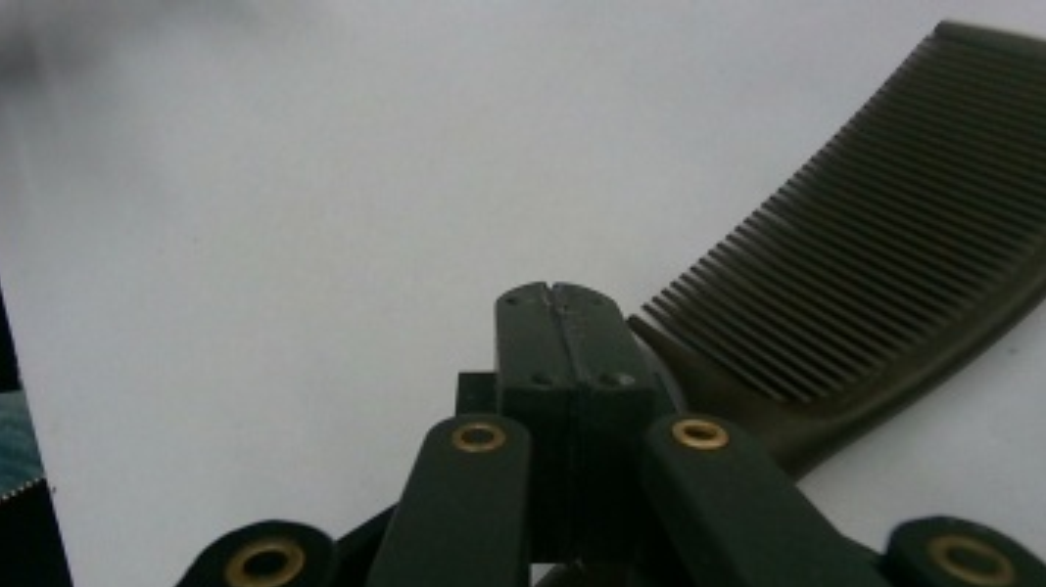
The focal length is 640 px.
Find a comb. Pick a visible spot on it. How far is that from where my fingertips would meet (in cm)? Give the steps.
Where the fingertips would meet: at (554, 389), depth ≈ 11.2 cm
Comb: at (932, 224), depth ≈ 12.4 cm
Ahead = object depth − fingertip depth = 12.4 − 11.2 = 1.2 cm
Right of the fingertips ≈ 7.5 cm
Down from the fingertips ≈ -3.1 cm
Straight-line distance = √(ahead² + right² + down²) = √(1.2² + 7.5² + (-3.1)²) = 8.2 cm
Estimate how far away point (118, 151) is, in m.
0.235
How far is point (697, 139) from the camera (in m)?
0.156
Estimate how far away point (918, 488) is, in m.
0.110
